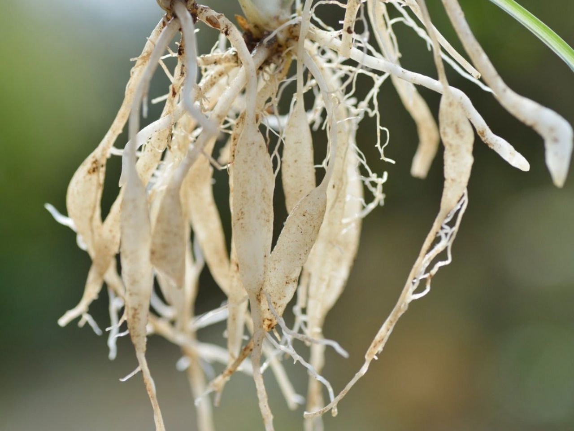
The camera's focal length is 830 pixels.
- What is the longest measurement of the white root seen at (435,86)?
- About 0.060 m.
